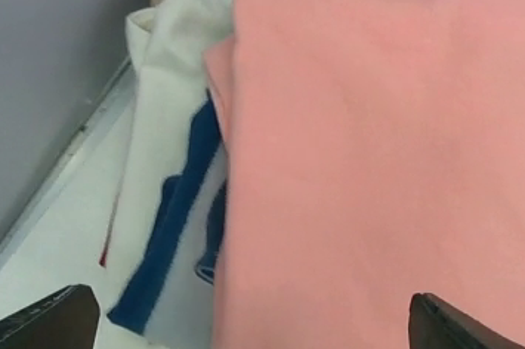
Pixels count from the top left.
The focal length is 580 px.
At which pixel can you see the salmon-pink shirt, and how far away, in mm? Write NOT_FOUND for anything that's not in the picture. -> x=450, y=172, 266mm
